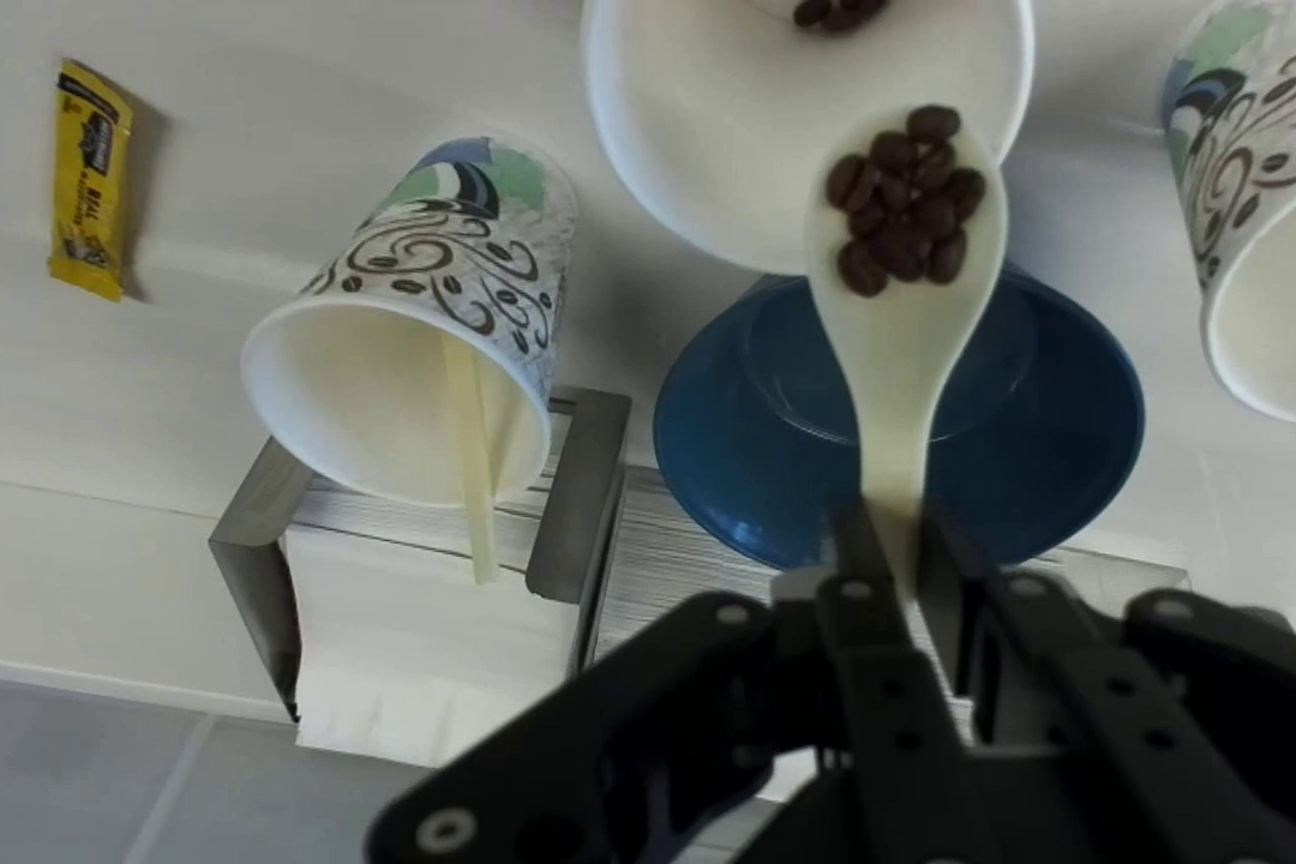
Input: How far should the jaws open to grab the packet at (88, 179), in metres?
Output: Best guess: 0.029 m.
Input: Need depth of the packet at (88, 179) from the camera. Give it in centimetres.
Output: 32.8 cm, roughly.
